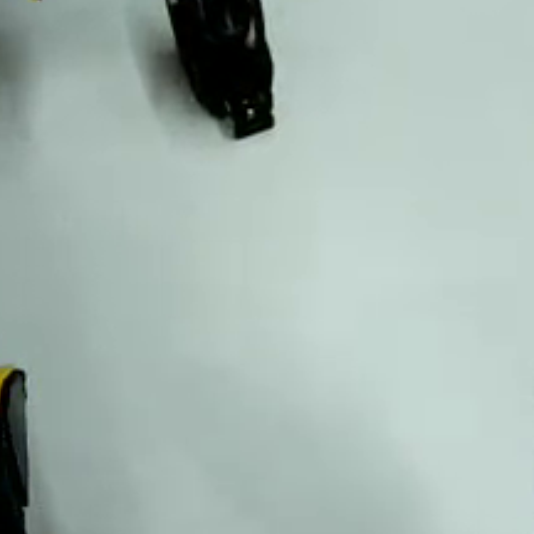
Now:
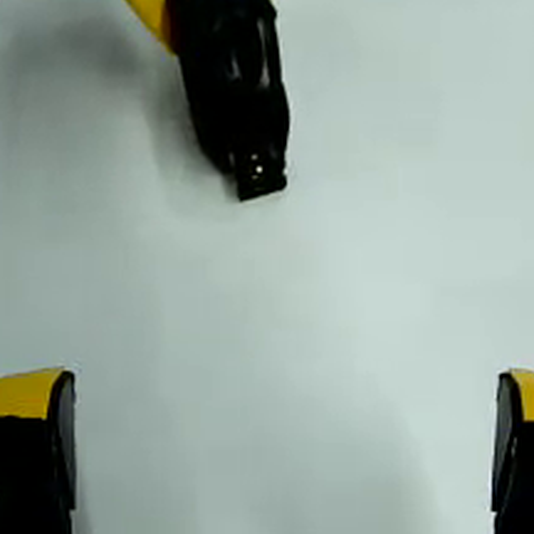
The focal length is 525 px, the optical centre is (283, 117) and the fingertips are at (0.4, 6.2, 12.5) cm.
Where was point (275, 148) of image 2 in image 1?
[263, 93]
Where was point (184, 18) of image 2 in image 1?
out of view
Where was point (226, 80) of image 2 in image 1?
[221, 36]
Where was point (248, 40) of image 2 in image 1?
[238, 2]
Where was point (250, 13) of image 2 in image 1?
out of view
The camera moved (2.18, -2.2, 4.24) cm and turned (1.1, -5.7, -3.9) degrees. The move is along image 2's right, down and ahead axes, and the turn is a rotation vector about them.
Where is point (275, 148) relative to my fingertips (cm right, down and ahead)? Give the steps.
In image 1: (263, 93)
Lens distortion: small
Without the rotation = (263, 93) rotated by (-1.1, 5.7, 3.9) degrees = (317, 104)
Shift in y = 104 − 148 = -44 px
Pixels from centre = 104 − 117 = -13 px
Depth = (focal length × move down − pixels from centre × move ahead) ÷ shift = (525 × (-2.2) − (-13) × 4.24) ÷ (-44) = (-1155 − (-55.12)) ÷ (-44) = -1099.88 ÷ (-44) = 25.0 cm
Right of the camera = (x − centre x) × depth ÷ focal length = (275 − 283) × 25.0 ÷ 525 = -0.4 cm
Down from the camera = (y − centre y) × depth ÷ focal length = (148 − 117) × 25.0 ÷ 525 = 1.5 cm
From the fingertips = (right, down, depth) − fingertips = (-0.4, 1.5, 25.0) − (0.4, 6.2, 12.5) = (-0.8, -4.7, 12.5) cm
Would the fingertips close on that exact spot? no
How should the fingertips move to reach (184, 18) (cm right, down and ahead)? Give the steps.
In image 1: out of view, so can't triangulate
Depth ≈ 23.6 cm
Right of the camera ≈ -4.6 cm
Down from the camera ≈ -4.6 cm
From the fingertips = (right, down, depth) − fingertips = (-4.6, -4.6, 23.6) − (0.4, 6.2, 12.5) = (-5.0, -10.8, 11.1) cm
Would the fingertips close on that exact spot? no
